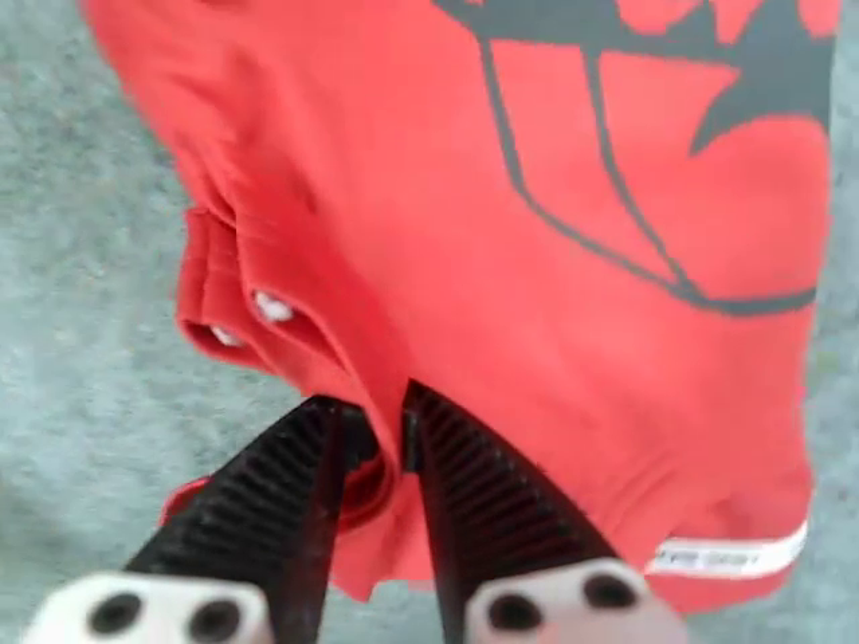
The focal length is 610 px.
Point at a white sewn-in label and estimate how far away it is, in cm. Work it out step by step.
Position in the image: (687, 557)
Endpoints: (649, 566), (801, 547)
Size in pixels = √((801 − 649)² + (566 − 547)²) = 153 px
Real size ≈ 3.8 cm
Depth = focal length × real size / size in pixels = 610 × 3.8 / 153 = 15.2 cm
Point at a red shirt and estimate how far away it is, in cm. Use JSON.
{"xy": [544, 208], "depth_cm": 13.6}
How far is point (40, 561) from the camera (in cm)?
24.5
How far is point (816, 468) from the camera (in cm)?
17.6
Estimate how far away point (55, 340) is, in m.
0.19
